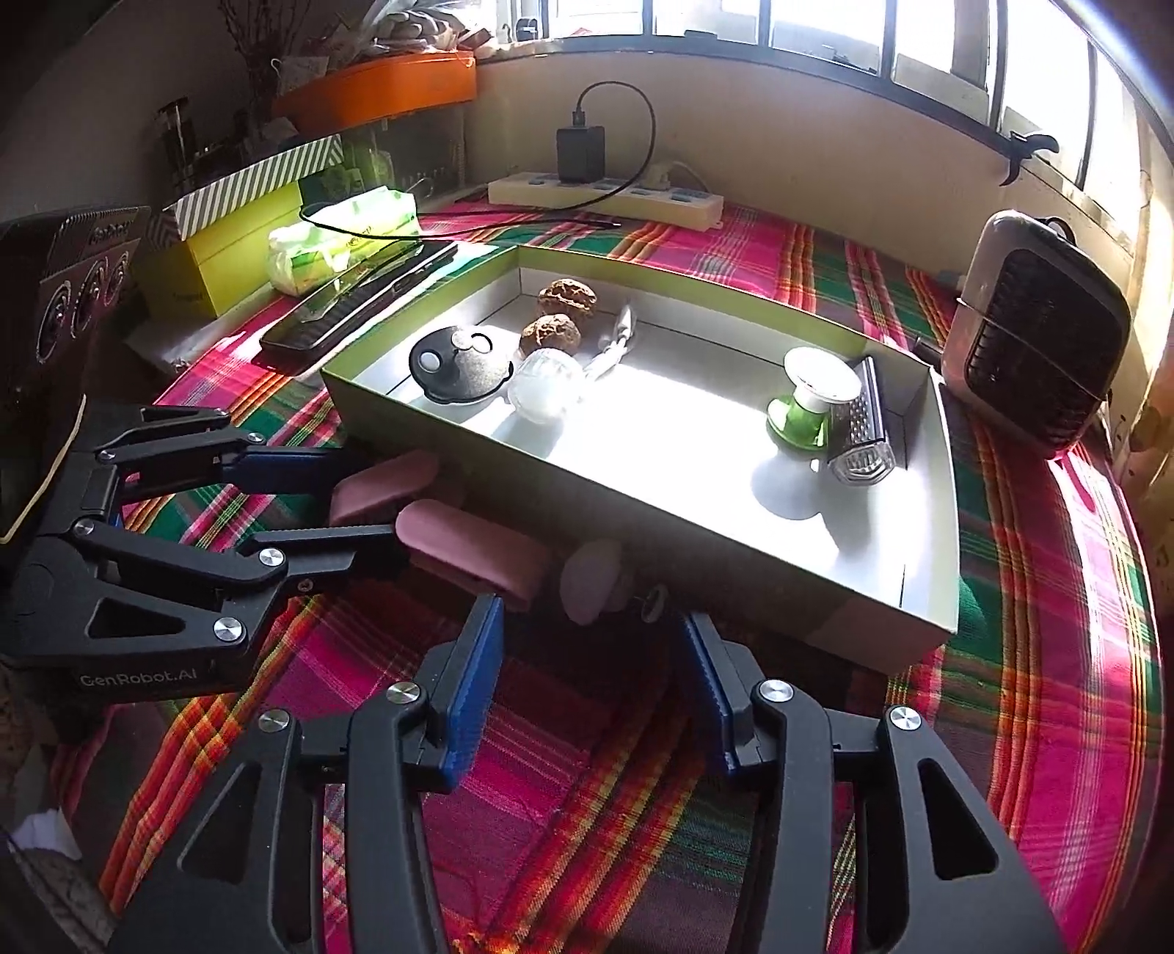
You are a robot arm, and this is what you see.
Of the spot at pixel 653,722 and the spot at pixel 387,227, the spot at pixel 387,227 is higher.
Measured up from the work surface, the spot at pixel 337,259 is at 0.020 m.
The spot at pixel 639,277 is 0.030 m above the work surface.
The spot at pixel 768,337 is 0.017 m above the work surface.
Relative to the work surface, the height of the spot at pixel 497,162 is 0.029 m.
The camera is 0.129 m above the work surface.
